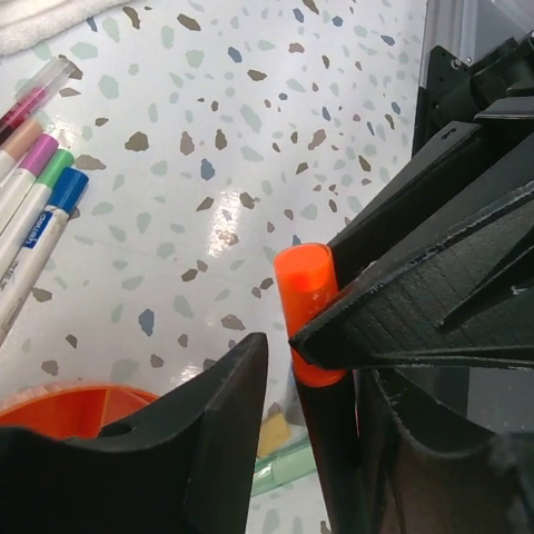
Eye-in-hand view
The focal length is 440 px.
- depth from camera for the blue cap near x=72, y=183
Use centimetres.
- Around 29.8 centimetres
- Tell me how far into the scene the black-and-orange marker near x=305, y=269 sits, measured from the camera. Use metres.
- Around 0.107 metres
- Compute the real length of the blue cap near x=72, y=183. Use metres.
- Around 0.030 metres
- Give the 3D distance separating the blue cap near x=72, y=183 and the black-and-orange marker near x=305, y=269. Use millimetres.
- Around 264 millimetres
